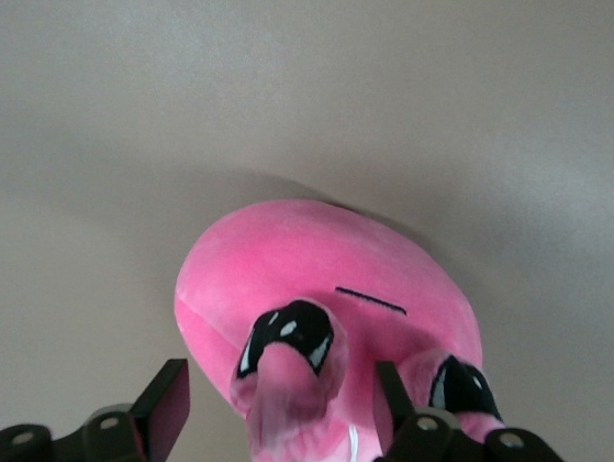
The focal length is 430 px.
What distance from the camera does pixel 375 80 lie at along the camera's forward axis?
0.946ft

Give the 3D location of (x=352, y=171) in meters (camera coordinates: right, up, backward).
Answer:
(0.032, 0.043, -0.304)

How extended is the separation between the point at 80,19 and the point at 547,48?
0.313 m

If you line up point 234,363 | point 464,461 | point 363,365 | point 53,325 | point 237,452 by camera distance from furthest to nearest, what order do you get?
point 237,452 → point 53,325 → point 234,363 → point 363,365 → point 464,461

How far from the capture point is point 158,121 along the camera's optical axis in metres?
0.301

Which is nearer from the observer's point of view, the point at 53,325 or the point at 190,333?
the point at 190,333

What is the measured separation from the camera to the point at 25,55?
0.962ft

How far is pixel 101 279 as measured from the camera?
13.11 inches

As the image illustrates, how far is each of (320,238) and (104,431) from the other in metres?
0.131

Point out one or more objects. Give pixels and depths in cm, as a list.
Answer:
- glossy dark eye (289, 337): 15.0 cm

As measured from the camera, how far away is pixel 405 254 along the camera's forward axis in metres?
0.230

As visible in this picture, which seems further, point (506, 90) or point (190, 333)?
point (506, 90)

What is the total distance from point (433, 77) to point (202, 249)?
189 millimetres

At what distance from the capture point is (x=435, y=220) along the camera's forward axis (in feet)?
1.017

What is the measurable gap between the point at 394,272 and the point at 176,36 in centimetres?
21.5

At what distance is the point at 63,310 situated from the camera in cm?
34.1

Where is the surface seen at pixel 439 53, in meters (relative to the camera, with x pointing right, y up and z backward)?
(0.088, 0.118, -0.282)

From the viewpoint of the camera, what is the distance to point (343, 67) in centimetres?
28.7
